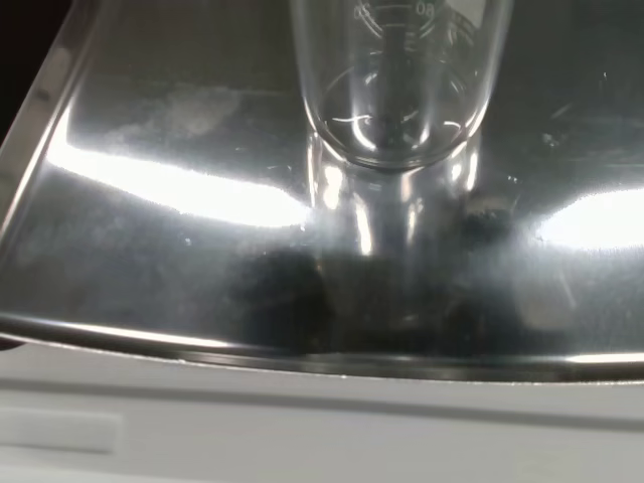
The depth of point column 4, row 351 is fifteen centimetres.
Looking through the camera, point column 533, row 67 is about eighteen centimetres away.
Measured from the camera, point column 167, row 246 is fifteen centimetres away.
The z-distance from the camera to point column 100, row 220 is sixteen centimetres.
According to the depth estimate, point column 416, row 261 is fourteen centimetres from the camera.
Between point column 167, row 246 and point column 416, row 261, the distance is six centimetres.
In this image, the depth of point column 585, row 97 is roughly seventeen centimetres.
